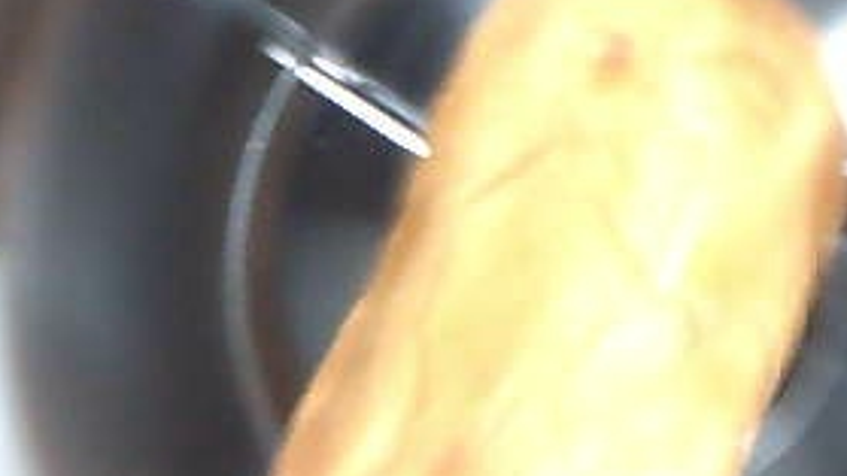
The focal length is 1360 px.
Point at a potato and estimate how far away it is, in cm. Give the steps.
Position in the image: (508, 462)
Edge pixels: (377, 267), (752, 434)
Apparent span = sqrt((752 - 377)**2 + (434 - 267)**2) = 411 px
Real span ~ 4.4 cm
Distance = focal length * real span / apparent span = 1360 * 4.4 / 411 = 14.6 cm
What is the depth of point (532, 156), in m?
0.15
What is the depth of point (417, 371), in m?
0.14
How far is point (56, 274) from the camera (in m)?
0.19
